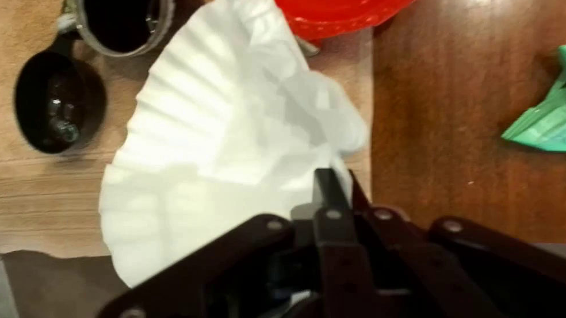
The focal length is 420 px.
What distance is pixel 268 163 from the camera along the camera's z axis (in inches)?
7.33

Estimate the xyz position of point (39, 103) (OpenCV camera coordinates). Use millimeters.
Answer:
(-237, -54, 397)

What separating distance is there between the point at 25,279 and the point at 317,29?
175.9 cm

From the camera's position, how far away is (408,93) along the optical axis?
0.339 m

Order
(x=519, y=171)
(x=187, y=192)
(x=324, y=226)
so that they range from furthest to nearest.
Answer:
(x=519, y=171) → (x=187, y=192) → (x=324, y=226)

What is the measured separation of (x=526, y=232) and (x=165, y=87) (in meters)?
0.295

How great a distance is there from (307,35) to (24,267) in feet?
5.660

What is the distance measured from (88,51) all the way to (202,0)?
0.418 ft

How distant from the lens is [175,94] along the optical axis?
20.2cm

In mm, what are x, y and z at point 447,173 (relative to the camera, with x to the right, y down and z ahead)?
(129, 12, 344)

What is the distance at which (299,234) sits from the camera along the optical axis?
0.416 ft

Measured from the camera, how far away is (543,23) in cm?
31.0

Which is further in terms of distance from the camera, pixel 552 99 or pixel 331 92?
pixel 552 99

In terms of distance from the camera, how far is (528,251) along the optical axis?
0.114 m

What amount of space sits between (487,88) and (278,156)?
0.216m

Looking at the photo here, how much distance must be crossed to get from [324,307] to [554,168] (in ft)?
1.025

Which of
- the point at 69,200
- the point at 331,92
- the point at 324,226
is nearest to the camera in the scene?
the point at 324,226

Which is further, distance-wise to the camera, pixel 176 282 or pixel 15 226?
pixel 15 226

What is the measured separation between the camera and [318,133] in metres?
0.171

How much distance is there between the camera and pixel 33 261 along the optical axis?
1571mm

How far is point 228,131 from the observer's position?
7.68 inches

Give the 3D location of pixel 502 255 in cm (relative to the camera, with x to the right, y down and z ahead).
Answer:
(5.5, 2.4, 11.1)

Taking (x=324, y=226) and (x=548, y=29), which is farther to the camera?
(x=548, y=29)
